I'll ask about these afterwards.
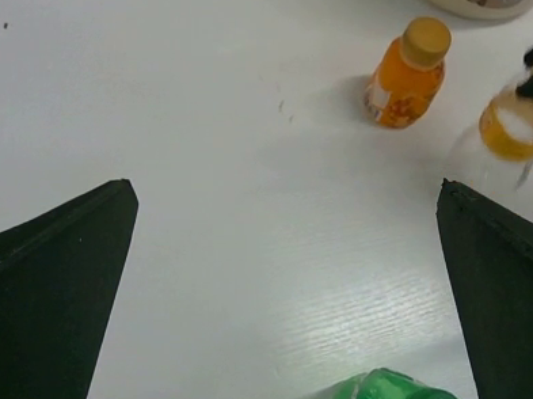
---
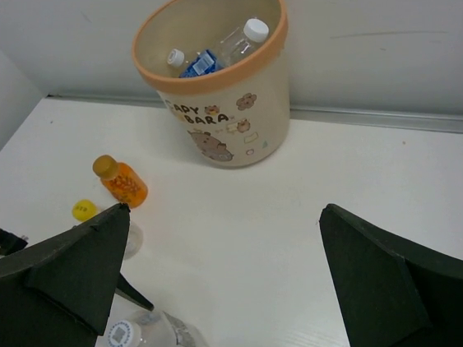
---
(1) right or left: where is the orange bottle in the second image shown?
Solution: left
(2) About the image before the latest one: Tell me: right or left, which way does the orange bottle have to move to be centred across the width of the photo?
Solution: left
